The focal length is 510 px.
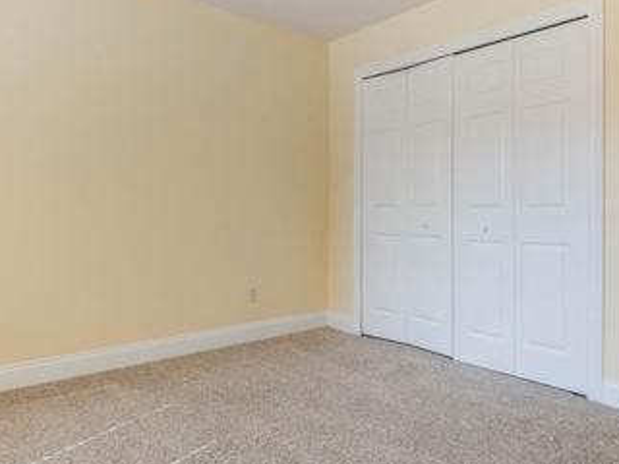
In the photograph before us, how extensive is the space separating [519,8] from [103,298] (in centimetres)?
322

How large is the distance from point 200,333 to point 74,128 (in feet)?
5.31

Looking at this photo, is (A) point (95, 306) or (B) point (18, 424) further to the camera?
(A) point (95, 306)

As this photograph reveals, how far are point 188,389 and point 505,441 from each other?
1.79 m

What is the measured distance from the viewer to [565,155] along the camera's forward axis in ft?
8.84

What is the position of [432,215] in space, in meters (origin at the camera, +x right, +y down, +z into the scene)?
(0.92, -0.13, 3.60)

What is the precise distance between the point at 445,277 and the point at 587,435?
1.49 metres

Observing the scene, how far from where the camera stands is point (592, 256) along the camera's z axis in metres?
2.55

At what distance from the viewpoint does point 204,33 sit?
383 centimetres

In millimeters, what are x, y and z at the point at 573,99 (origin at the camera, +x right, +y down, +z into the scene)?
(1508, -754, 2643)

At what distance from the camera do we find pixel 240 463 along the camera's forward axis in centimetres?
217

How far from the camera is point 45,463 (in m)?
2.29

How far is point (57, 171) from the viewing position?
3.33 metres

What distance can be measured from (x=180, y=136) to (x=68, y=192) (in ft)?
2.66

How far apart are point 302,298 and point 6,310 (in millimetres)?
2063

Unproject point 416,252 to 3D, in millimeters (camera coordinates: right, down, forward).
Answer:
(837, 147, 3745)

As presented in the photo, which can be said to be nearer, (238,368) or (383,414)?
(383,414)

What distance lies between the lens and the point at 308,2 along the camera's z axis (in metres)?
3.61

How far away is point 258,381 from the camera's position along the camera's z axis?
316 centimetres

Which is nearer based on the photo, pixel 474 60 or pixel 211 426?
pixel 211 426

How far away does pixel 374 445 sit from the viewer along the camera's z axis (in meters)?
2.23
